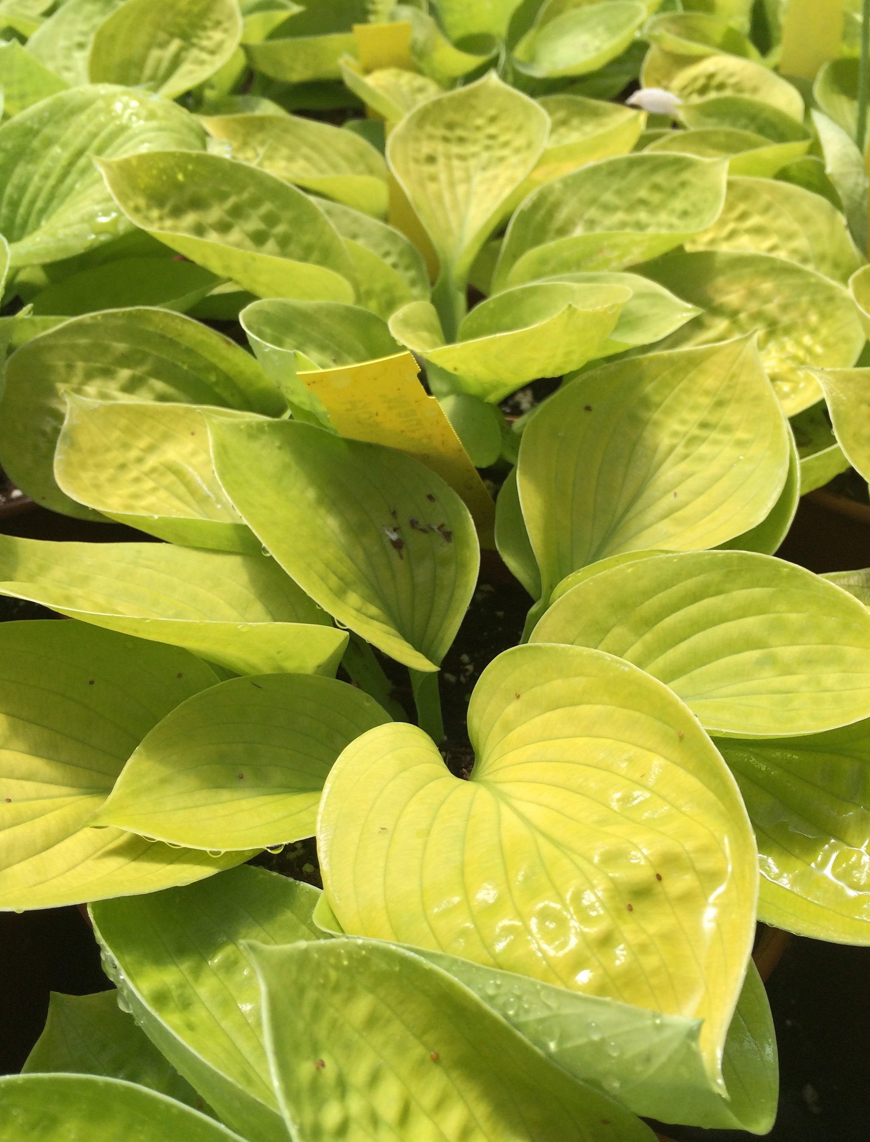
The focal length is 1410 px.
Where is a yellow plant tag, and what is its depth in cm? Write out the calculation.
Location: (403, 424)
Opposite edges: (323, 369), (495, 506)
Size in the image = sqrt((495 - 323)^2 + (506 - 369)^2) = 220 px
Real size ≈ 8.6 cm
Distance = focal length * real size / size in the image = 1410 * 8.6 / 220 = 55.1 cm
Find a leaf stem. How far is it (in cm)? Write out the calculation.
Location: (427, 702)
Opposite edges: (422, 670), (436, 745)
Size in the image = sqrt((436 - 422)^2 + (745 - 670)^2) = 76 px
Real size ≈ 3.1 cm
Distance = focal length * real size / size in the image = 1410 * 3.1 / 76 = 57.5 cm
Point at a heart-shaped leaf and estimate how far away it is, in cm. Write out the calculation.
Location: (631, 1044)
Opposite edges: (313, 917), (775, 1092)
Size in the image = sqrt((775 - 313)^2 + (1092 - 917)^2) = 494 px
Real size ≈ 14.5 cm
Distance = focal length * real size / size in the image = 1410 * 14.5 / 494 = 41.4 cm
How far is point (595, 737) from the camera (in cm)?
47.4
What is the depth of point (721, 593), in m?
0.51
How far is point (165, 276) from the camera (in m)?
0.71
